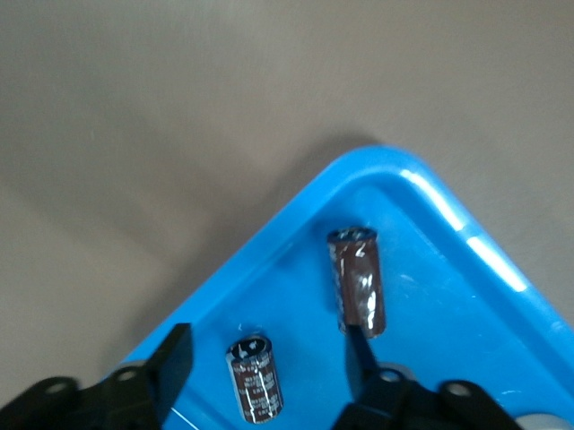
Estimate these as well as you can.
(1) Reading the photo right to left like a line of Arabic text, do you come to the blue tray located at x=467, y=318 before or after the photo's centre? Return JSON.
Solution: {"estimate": "before"}
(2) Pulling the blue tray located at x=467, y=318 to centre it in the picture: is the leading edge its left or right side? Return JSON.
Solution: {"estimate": "left"}
